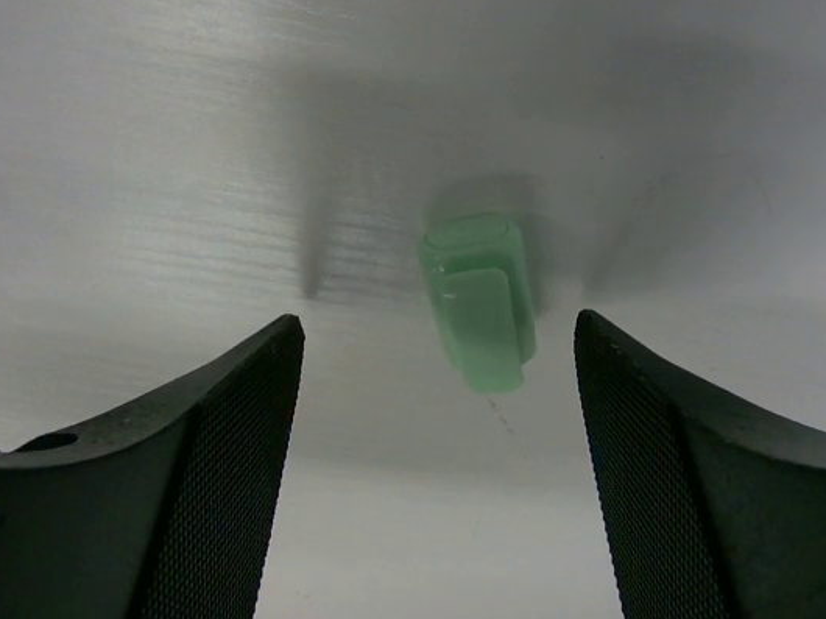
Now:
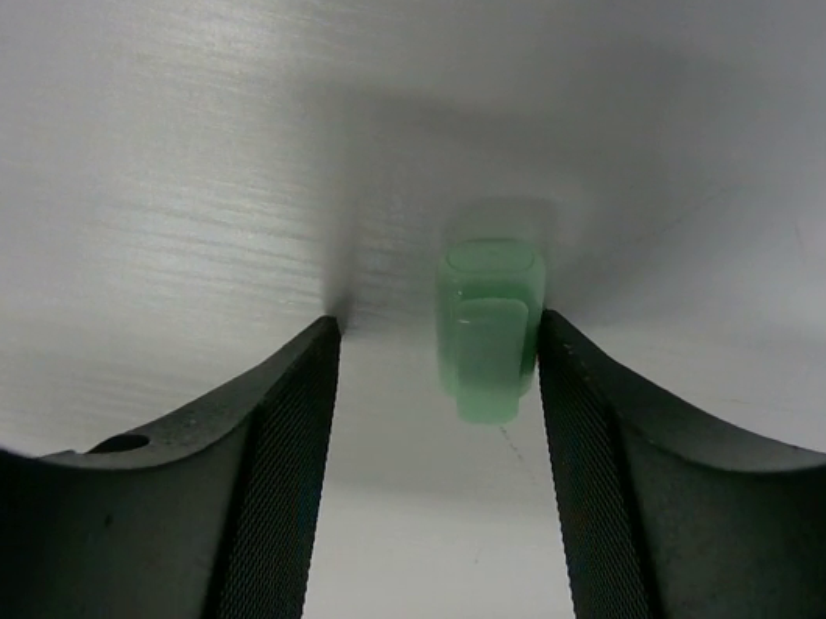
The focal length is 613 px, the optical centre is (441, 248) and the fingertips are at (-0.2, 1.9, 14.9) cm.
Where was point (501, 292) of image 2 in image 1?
[481, 263]
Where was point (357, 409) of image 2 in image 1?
[346, 385]
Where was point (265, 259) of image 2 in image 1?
[254, 238]
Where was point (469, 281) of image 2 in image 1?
[449, 256]
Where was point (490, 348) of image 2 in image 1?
[476, 320]
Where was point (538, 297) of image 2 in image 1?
[519, 266]
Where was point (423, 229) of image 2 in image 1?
[405, 206]
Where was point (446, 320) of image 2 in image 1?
[432, 294]
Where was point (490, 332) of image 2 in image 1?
[474, 304]
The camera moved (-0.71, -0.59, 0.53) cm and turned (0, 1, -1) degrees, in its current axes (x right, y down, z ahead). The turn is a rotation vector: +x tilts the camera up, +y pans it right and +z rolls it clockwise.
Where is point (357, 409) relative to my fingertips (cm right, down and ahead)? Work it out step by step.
In image 1: (346, 385)
Lens distortion: small
Corrected for the turn = (346, 385) rotated by (0, -1, 1) degrees = (333, 384)
Parallax in y = 384 − 409 = -25 px
Pixels from centre = 384 − 248 = 136 px
Depth = (focal length × move down − pixels from centre × move ahead) / parallax = (613 × (-0.59) − 136 × 0.53) / (-25) = (-361.67 − 72.08) / (-25) = -433.75 / (-25) = 17.4 cm
Right of the camera = (x − centre x) × depth / focal length = (357 − 441) × 17.4 / 613 = -2.4 cm
Down from the camera = (y − centre y) × depth / focal length = (409 − 248) × 17.4 / 613 = 4.6 cm
Offset = (right, down, depth) − fingertips = (-2.4, 4.6, 17.4) − (-0.2, 1.9, 14.9) = (-2.2, 2.7, 2.5) cm
Between the fingers? no
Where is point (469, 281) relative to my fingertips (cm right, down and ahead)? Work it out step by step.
In image 1: (449, 256)
Lens distortion: small
Corrected for the turn = (449, 256) rotated by (0, -1, 1) degrees = (438, 256)
Parallax in x = 438 − 469 = -31 px
Pixels from centre = 438 − 441 = -3 px
Depth = (focal length × move right − pixels from centre × move ahead) / parallax = (613 × (-0.71) − (-3) × 0.53) / (-31) = (-435.23 − (-1.59)) / (-31) = -433.64 / (-31) = 14.0 cm
Right of the camera = (x − centre x) × depth / focal length = (469 − 441) × 14.0 / 613 = 0.6 cm
Down from the camera = (y − centre y) × depth / focal length = (281 − 248) × 14.0 / 613 = 0.8 cm
Offset = (right, down, depth) − fingertips = (0.6, 0.8, 14.0) − (-0.2, 1.9, 14.9) = (0.8, -1.1, -0.9) cm
Between the fingers? maybe
